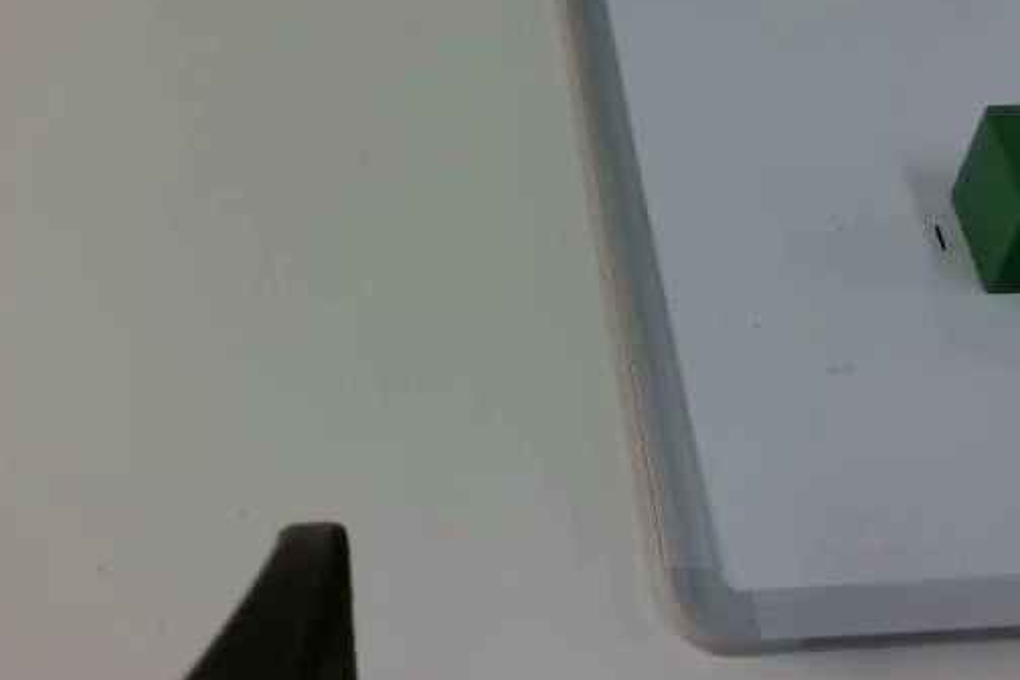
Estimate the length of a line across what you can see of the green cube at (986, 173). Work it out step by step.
Real span ~ 6.5 cm
Endpoints: (986, 110), (986, 290)
Apparent span = 290 - 110 = 180 px
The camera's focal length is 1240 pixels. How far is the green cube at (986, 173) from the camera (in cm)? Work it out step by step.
Distance from the camera = focal length * real span / apparent span = 1240 * 6.5 / 180 = 44.8 cm
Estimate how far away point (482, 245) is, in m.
0.499
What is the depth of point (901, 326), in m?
0.455
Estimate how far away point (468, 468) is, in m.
0.434
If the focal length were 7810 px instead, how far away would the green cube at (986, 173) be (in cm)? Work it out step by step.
Distance from the camera = focal length * real span / apparent span = 7810 * 6.5 / 180 = 282.0 cm
